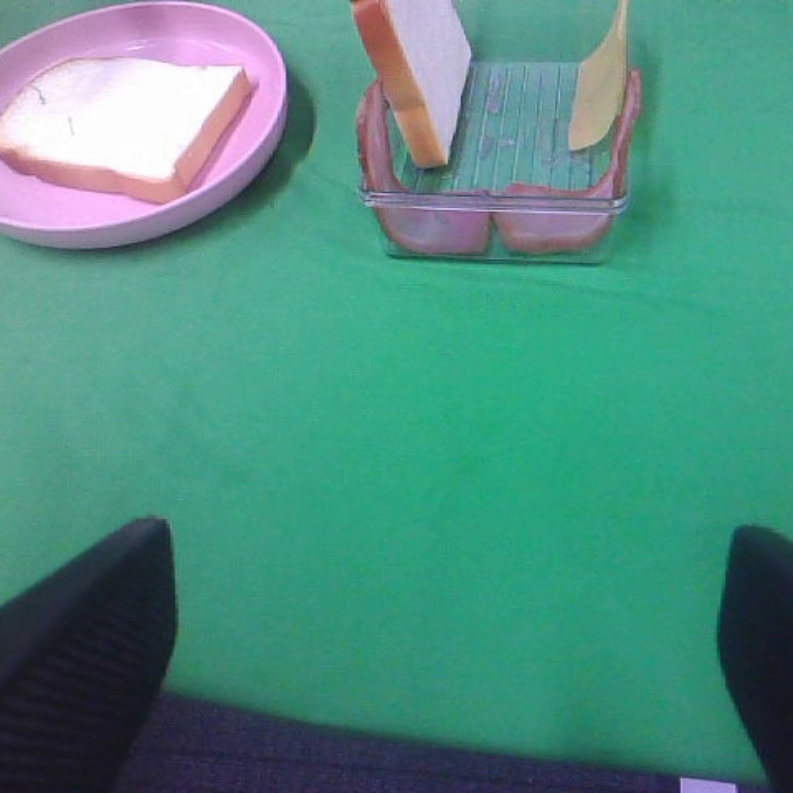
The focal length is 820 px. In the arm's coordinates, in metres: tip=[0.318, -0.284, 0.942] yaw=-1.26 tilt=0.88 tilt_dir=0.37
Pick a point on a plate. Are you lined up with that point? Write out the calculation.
Plate: pixel (32, 210)
Spot straight below the gripper: (481, 734)
Offset right in the image: about -0.251 m
Offset up in the image: about 0.279 m
Image right, in the arm's axes = (cos(yaw), sin(yaw)) = (cos(-1.26), sin(-1.26)) = (0.306, -0.952)
Image up, in the arm's axes = (-sin(yaw), cos(yaw)) = (0.952, 0.306)
Move = offset right * image right + offset up * image up = -0.251 * (0.306, -0.952) + 0.279 * (0.952, 0.306) = (0.189, 0.324) m
Target = tip + move = (0.318, -0.284) + (0.189, 0.324) = (0.507, 0.040) m
Length of the move = sqrt(0.189^2 + 0.324^2) = 0.375 m
Lined up (within 0.02 m)? 0.375 >= 0.02, so no
